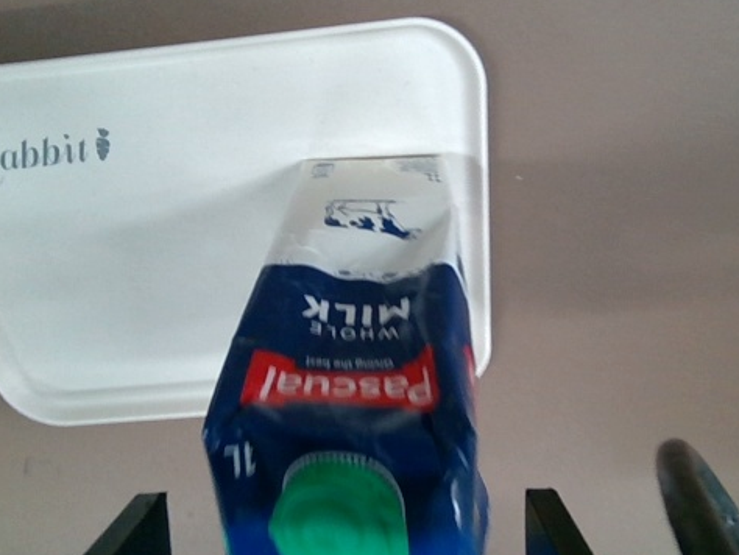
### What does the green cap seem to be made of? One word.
Plastic

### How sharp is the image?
Slightly soft and grainy

### How far does the spot at (x=334, y=50) lie from the point of view of this shot, in inches? Return JSON.
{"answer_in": 11.2}

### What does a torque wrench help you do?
It helps you tighten a bolt or nut to a set torque.

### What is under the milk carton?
A white tray is under the milk carton.

### Would the spot at (x=303, y=137) be more than 6 inches from the camera in this shot? Return JSON.
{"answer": true}

### From the camera's point of view, which is nearer: the spot at (x=295, y=186) or the blue milk carton at (x=353, y=420)? Return JSON.
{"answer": "blue milk carton at (x=353, y=420)"}

### I'd like to know the distance between the blue milk carton at (x=353, y=420) and the spot at (x=700, y=381). [inches] Return JSON.
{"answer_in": 12.4}

